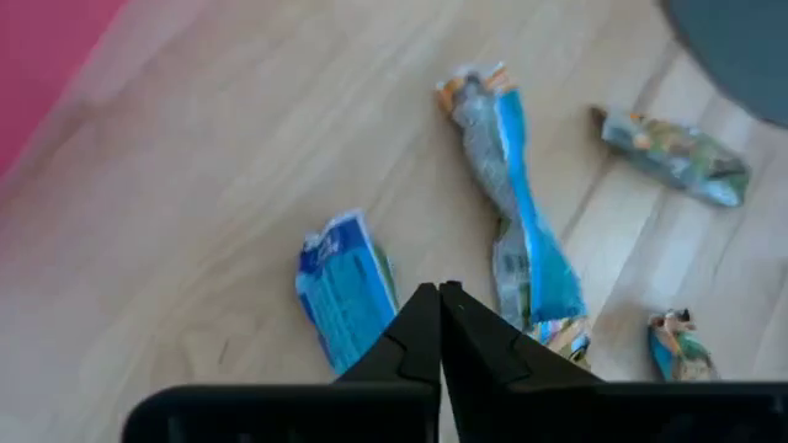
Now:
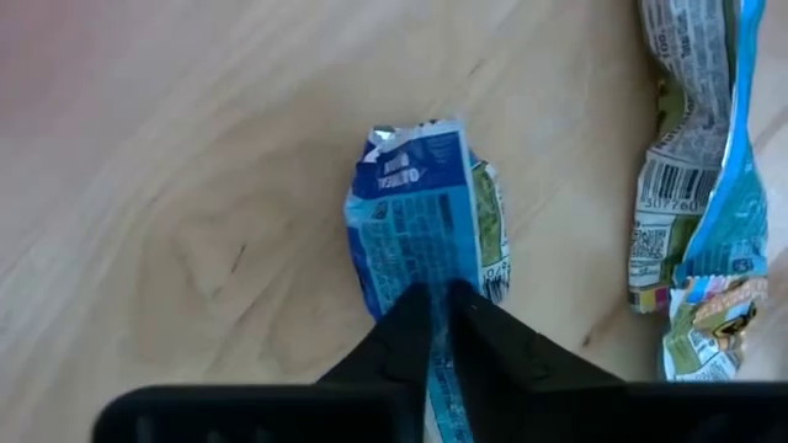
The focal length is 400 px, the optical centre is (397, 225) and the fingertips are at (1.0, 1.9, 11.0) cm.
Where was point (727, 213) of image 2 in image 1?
[549, 280]
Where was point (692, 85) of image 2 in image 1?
[502, 204]
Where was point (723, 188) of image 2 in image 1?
[539, 264]
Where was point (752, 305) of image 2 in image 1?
[587, 338]
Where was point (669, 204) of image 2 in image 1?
[513, 277]
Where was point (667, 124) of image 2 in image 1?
[501, 227]
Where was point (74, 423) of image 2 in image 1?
out of view
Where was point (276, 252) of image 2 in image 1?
[250, 344]
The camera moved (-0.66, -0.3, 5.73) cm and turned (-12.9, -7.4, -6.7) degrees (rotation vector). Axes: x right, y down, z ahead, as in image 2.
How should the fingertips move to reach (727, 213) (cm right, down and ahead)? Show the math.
Same point in image 1: (549, 280)
Lens distortion: small
Corrected for the turn = (549, 280) rotated by (12.9, 7.4, 6.7) degrees = (607, 212)
Shift in x = 607 - 727 = -120 px
Pixels from centre = 607 - 397 = 210 px
Depth = (focal length * move right - pixels from centre * move ahead) / shift = (400 * (-0.66) - 210 * 5.73) / (-120) = (-264 - 1203.3) / (-120) = -1467.3 / (-120) = 12.2 cm
Right of the camera = (x - centre x) * depth / focal length = (727 - 397) * 12.2 / 400 = 10.1 cm
Down from the camera = (y - centre y) * depth / focal length = (213 - 225) * 12.2 / 400 = -0.4 cm
Offset = (right, down, depth) - fingertips = (10.1, -0.4, 12.2) - (1.0, 1.9, 11.0) = (9.1, -2.3, 1.2) cm
Between the fingers? no
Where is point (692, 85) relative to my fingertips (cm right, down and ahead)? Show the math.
Same point in image 1: (502, 204)
Lens distortion: small
Corrected for the turn = (502, 204) rotated by (12.9, 7.4, 6.7) degrees = (572, 125)
Shift in x = 572 - 692 = -120 px
Pixels from centre = 572 - 397 = 175 px
Depth = (focal length * move right - pixels from centre * move ahead) / shift = (400 * (-0.66) - 175 * 5.73) / (-120) = (-264 - 1002.75) / (-120) = -1266.75 / (-120) = 10.6 cm
Right of the camera: about 8.0 cm
Down from the camera: about -3.7 cm
Offset = (right, down, depth) - fingertips = (8.0, -3.7, 10.6) - (1.0, 1.9, 11.0) = (7.0, -5.6, -0.4) cm
Between the fingers? no
